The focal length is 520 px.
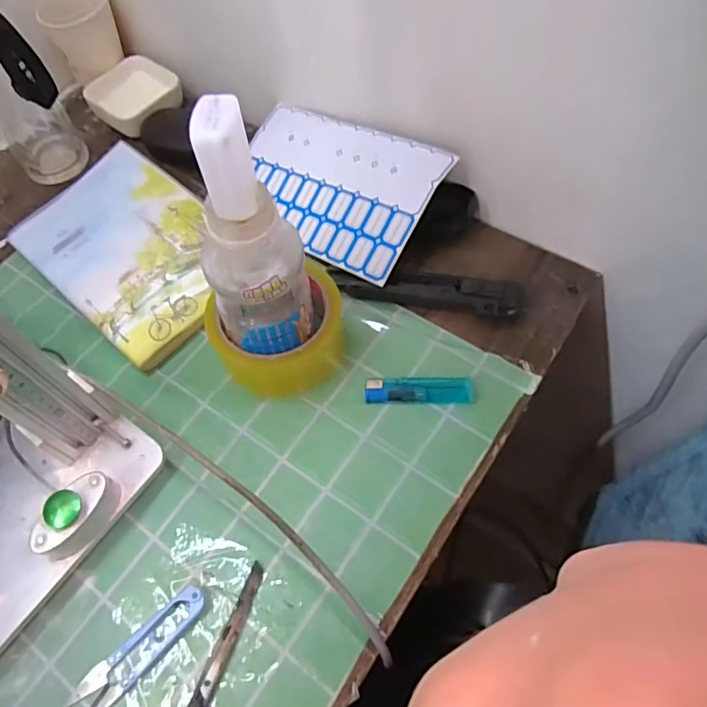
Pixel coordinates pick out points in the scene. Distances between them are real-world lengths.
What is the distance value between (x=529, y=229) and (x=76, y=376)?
0.370 m

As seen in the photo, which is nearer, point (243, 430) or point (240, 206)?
point (240, 206)

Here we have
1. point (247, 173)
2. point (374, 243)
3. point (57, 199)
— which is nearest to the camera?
point (247, 173)

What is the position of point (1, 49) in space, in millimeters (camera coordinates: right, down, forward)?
(-280, -238, 403)

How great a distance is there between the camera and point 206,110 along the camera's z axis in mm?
241

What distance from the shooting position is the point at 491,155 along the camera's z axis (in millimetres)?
426

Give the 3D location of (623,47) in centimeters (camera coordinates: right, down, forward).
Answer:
(14.9, -17.0, 31.8)

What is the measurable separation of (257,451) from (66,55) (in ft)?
1.522

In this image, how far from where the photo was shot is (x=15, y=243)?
46.1cm

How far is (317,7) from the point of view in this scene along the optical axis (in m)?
0.415

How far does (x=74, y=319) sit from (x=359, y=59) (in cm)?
31.6

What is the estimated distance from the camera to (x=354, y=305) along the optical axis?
43.2 centimetres

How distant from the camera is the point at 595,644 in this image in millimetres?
131

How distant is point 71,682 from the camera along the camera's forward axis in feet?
0.974

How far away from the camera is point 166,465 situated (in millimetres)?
363

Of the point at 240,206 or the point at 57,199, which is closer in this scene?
the point at 240,206

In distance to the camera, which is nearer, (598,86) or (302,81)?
(598,86)

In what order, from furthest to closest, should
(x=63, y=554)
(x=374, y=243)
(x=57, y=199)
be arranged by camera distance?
(x=57, y=199) → (x=374, y=243) → (x=63, y=554)

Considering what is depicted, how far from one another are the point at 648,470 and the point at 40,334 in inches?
22.29

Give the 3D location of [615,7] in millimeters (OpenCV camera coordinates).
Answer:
(139, -185, 307)

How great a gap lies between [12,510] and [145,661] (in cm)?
13.7

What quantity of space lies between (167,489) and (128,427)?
0.053 m

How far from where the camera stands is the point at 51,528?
29.8cm
